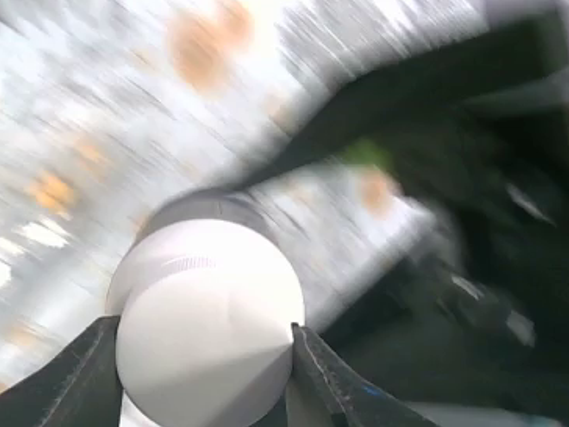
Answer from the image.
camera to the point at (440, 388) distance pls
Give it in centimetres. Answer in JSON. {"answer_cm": 22.2}
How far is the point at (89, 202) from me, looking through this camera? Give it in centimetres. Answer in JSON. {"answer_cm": 35.1}
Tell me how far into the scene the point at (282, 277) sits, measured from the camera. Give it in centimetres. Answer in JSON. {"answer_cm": 13.7}
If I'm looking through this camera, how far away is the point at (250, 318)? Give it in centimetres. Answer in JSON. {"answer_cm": 12.9}
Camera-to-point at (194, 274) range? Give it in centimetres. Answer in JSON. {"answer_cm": 12.7}
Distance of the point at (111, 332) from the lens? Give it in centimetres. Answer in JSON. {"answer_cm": 12.9}
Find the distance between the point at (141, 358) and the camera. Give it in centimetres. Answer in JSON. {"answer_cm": 12.7}
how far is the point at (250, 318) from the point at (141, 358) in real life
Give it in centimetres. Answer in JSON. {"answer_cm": 2.5}
